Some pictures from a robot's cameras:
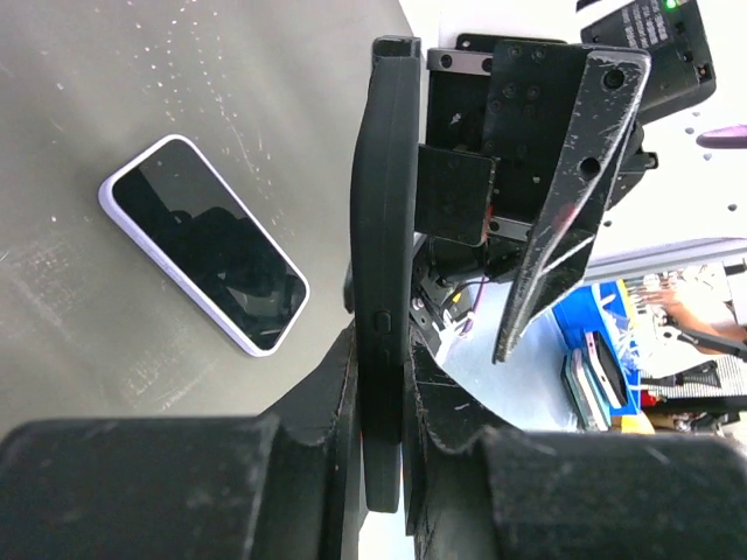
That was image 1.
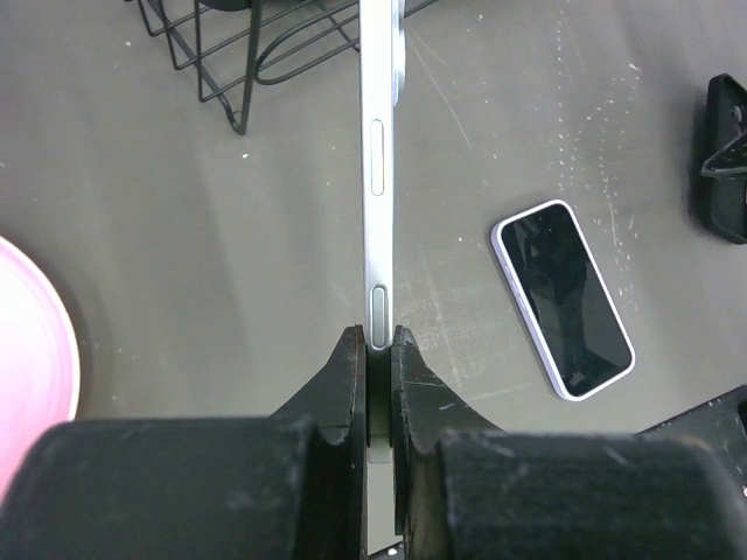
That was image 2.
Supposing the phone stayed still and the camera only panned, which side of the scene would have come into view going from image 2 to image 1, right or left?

right

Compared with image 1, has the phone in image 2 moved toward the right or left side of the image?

right

